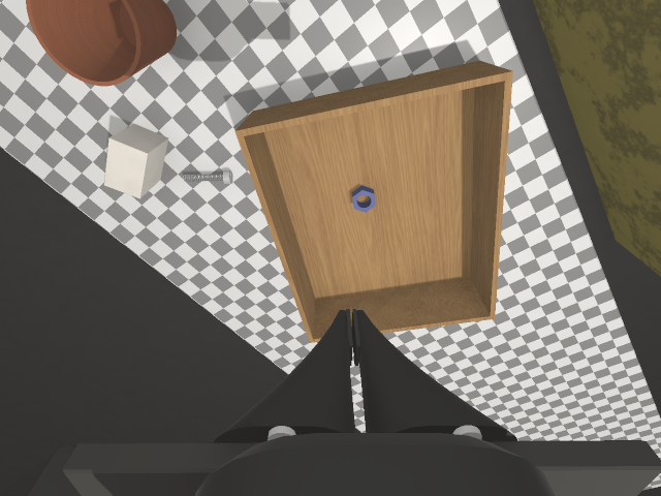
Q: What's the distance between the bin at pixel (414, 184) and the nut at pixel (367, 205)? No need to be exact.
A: 60mm
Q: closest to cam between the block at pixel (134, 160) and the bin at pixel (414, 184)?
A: the block
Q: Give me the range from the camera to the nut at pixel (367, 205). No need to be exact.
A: 411mm
